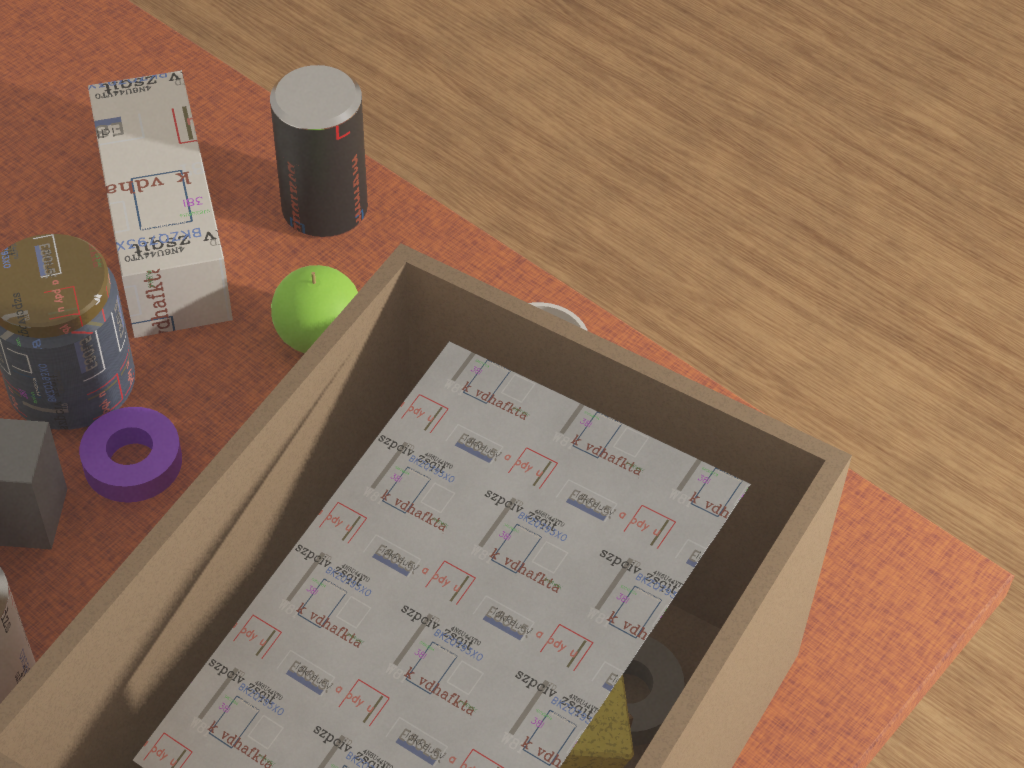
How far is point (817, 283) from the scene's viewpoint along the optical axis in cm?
245.4

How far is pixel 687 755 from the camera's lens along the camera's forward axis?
101.3cm

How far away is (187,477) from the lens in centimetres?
132.3

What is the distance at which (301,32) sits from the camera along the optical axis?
272.6cm

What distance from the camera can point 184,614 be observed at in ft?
3.579

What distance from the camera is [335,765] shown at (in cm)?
100.2

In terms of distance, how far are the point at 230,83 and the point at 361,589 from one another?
64.0 cm

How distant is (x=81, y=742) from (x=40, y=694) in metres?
0.077

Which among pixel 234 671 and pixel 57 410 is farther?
pixel 57 410

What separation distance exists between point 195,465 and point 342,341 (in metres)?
0.253

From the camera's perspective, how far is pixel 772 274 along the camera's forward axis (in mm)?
2462

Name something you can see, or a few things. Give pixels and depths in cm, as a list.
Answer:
- box (159, 204): 138.7 cm

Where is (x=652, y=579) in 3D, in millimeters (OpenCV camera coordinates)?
(74, 102, 1008)

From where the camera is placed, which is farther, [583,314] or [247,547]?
[583,314]

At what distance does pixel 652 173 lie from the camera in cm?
256.9

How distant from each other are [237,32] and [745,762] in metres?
1.774

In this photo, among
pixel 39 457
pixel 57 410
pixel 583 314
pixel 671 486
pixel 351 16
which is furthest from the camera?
pixel 351 16

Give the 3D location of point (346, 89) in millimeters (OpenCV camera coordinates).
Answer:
(-119, -212, 1388)
